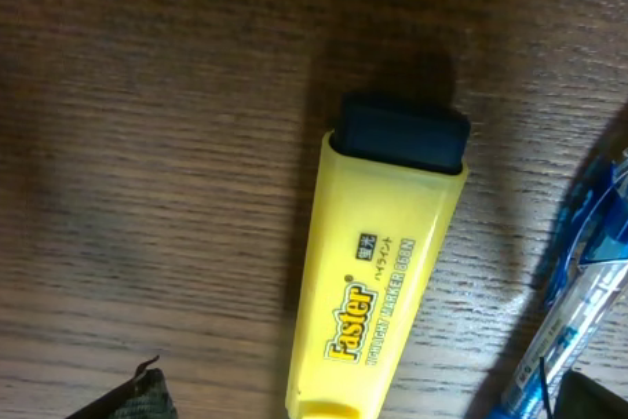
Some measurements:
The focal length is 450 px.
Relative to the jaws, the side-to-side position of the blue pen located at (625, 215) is 5.1 centimetres right.
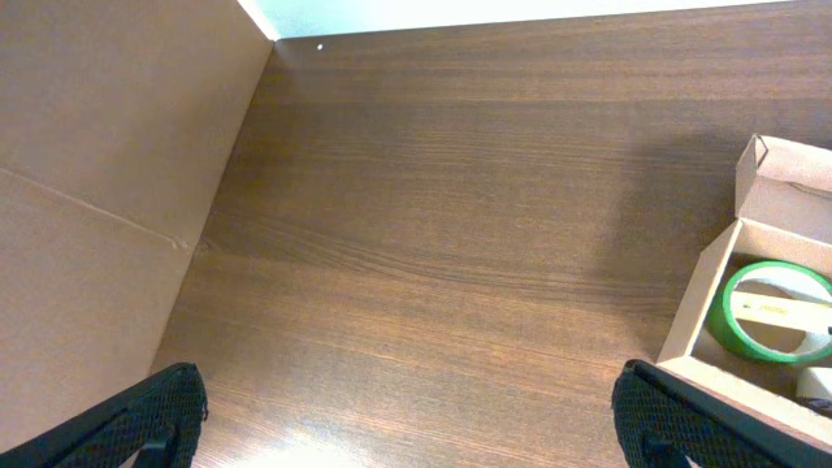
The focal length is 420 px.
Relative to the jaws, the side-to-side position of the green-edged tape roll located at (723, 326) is 28.7 centimetres right.
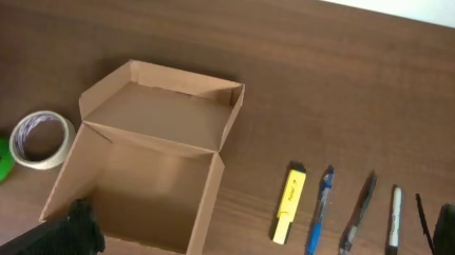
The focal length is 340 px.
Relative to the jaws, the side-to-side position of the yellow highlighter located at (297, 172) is 4.4 centimetres right.
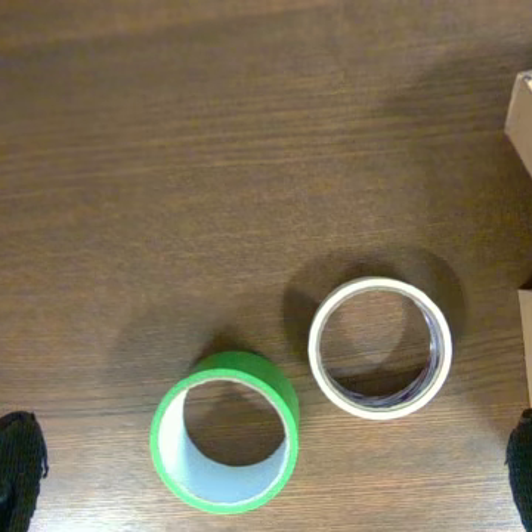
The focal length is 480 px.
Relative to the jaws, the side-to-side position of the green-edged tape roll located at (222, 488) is 4.0 centimetres left.
